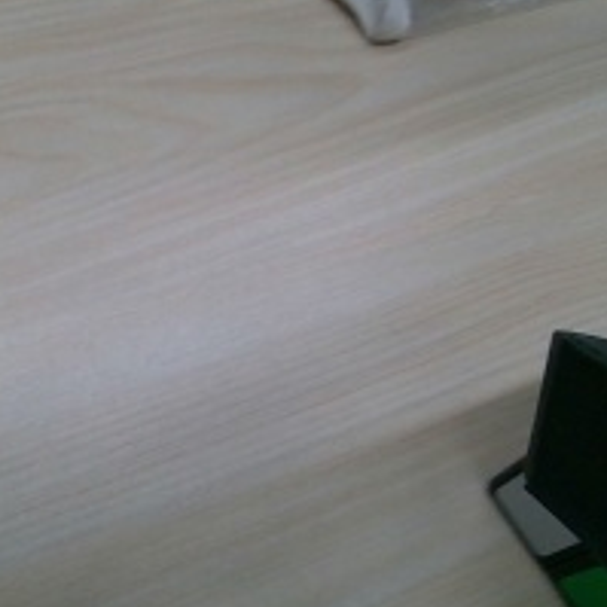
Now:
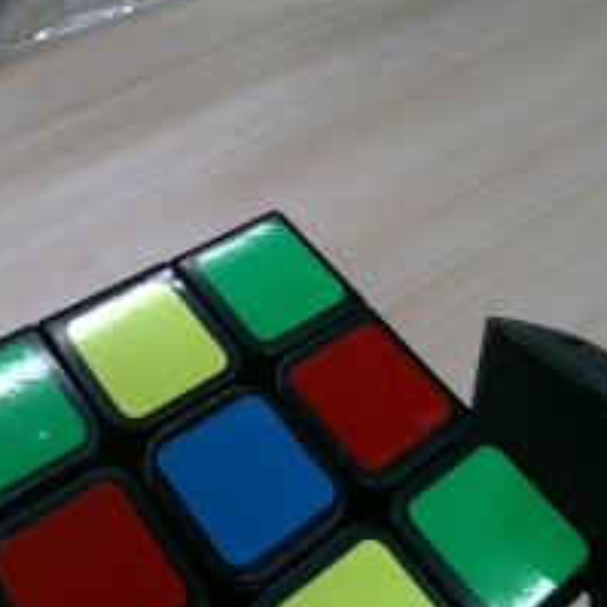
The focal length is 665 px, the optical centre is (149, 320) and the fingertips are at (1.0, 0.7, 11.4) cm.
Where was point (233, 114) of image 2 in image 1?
out of view
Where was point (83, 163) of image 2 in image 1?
[488, 126]
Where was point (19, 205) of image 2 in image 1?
[441, 152]
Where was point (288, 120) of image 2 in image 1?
out of view
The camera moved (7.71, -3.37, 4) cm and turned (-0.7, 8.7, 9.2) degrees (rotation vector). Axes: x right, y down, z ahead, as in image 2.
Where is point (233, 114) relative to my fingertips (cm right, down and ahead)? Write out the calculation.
Same point in image 1: out of view, so can't triangulate
Estimated depth ≈ 18.6 cm
Right of the camera = (x - centre x) · depth / focal length = (233 - 149) · 18.6 / 665 = 2.3 cm
Down from the camera = (y - centre y) · depth / focal length = (114 - 320) · 18.6 / 665 = -5.8 cm
Offset = (right, down, depth) - fingertips = (2.3, -5.8, 18.6) - (1.0, 0.7, 11.4) = (1.3, -6.5, 7.2) cm
Is that point where the fingertips would close? no
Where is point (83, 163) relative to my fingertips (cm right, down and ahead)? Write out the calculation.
Same point in image 1: (488, 126)
Lens distortion: small
Corrected for the turn = (488, 126) rotated by (0.7, -8.7, -9.2) degrees = (337, 88)
Shift in x = 337 - 83 = 254 px
Pixels from centre = 337 - 149 = 188 px
Depth = (focal length · move right - pixels from centre · move ahead) / shift = (665 · 7.71 - 188 · 4) / 254 = (5127.15 - 752) / 254 = 4375.15 / 254 = 17.2 cm
Right of the camera = (x - centre x) · depth / focal length = (83 - 149) · 17.2 / 665 = -1.7 cm
Down from the camera = (y - centre y) · depth / focal length = (163 - 320) · 17.2 / 665 = -4.1 cm
Offset = (right, down, depth) - fingertips = (-1.7, -4.1, 17.2) - (1.0, 0.7, 11.4) = (-2.7, -4.8, 5.8) cm
Is that point where the fingertips would close? no
